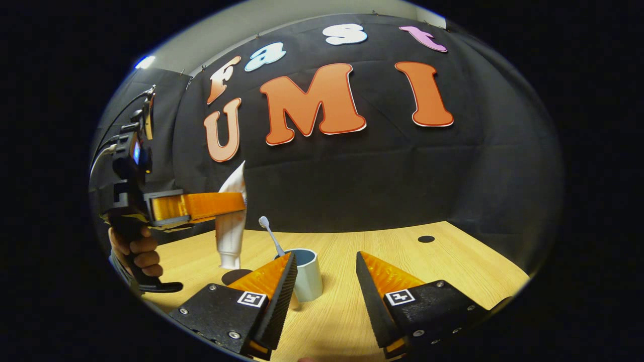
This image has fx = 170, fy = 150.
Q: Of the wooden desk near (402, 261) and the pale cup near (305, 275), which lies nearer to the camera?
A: The pale cup.
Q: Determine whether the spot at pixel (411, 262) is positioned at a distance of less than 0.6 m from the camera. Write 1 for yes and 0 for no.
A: 1
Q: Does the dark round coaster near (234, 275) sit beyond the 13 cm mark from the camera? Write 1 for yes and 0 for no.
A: 1
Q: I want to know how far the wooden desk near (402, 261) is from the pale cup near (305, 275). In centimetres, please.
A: 22.8 cm.
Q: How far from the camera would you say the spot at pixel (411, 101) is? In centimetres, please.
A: 39.7 cm.
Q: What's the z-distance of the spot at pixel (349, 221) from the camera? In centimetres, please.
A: 56.5 cm.
